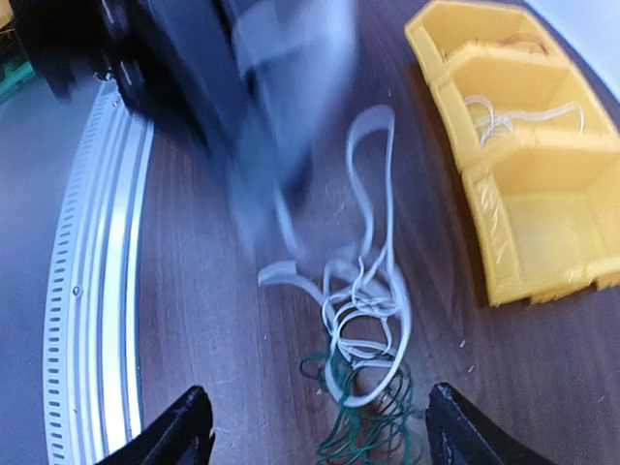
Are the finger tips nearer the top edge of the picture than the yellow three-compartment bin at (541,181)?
no

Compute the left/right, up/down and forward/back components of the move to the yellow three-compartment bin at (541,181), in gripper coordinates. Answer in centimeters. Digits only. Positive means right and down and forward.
[21.6, -2.5, 19.9]

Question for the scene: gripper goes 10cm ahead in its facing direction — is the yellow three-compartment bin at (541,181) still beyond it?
yes

